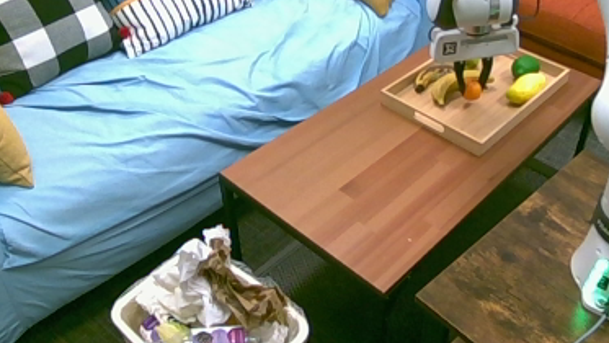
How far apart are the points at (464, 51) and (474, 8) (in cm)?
20.0
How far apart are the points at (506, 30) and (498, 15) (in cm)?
15.7
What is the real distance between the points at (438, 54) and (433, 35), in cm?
4.6
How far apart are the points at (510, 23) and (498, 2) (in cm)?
16.0
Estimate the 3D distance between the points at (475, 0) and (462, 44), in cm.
19.6
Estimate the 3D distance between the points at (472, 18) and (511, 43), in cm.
22.5
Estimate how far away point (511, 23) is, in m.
1.409
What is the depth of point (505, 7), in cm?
126.7
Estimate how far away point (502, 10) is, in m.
1.269
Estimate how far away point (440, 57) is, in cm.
144.3
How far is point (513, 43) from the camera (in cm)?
145.3
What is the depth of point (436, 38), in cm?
142.1
